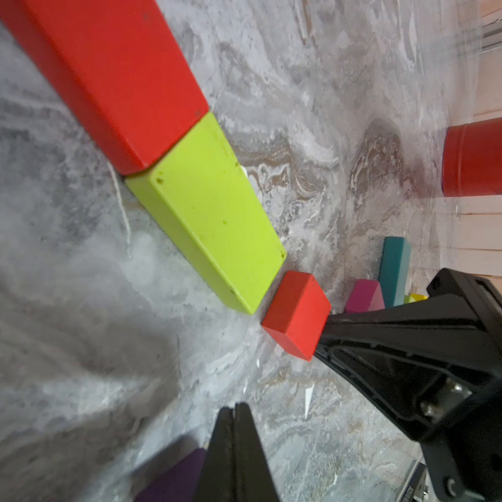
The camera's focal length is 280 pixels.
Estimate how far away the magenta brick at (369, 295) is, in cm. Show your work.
Physical size ~ 2.3 cm
Opposite edges: (349, 296), (382, 295)
Size in the image = sqrt((382 - 349)**2 + (296 - 295)**2) = 33 px
Depth = focal length * physical size / size in the image = 280 * 2.3 / 33 = 19.5 cm
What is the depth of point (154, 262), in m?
0.090
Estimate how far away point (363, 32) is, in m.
0.176
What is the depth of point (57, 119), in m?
0.068
